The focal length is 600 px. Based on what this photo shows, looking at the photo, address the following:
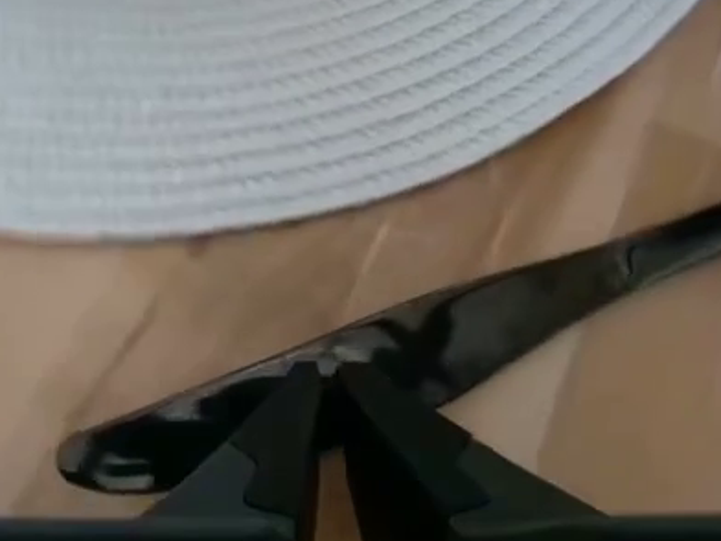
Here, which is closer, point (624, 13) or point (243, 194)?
point (243, 194)

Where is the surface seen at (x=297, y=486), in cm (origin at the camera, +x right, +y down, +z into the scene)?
(-0.7, 2.3, 6.2)

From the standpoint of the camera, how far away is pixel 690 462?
0.106 m

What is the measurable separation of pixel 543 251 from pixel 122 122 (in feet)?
0.263

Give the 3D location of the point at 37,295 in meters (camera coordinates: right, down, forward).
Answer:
(-0.055, 0.004, 0.095)

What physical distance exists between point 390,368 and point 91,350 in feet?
0.166

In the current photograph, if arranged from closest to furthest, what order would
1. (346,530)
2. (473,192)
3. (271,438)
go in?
(271,438) → (346,530) → (473,192)

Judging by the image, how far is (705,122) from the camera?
0.123 m

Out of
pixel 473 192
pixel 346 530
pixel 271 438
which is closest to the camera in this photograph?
pixel 271 438

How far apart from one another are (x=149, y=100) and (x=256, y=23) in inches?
1.02

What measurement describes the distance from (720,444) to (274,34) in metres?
0.107

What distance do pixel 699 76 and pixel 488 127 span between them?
0.044 metres

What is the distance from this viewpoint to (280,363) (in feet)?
0.323

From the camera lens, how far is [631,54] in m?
0.124

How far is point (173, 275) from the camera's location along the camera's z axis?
0.329 feet

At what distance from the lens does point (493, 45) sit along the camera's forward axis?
0.392 feet

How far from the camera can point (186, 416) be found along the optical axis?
0.092 metres

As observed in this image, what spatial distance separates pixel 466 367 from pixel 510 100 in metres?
0.051

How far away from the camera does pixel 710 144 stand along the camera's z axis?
0.122 m

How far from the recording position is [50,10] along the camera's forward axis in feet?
0.358

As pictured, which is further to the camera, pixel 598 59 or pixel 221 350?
pixel 598 59

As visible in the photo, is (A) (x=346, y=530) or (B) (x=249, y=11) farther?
(B) (x=249, y=11)

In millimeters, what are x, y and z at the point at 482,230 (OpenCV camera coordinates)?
(22, -7, 113)
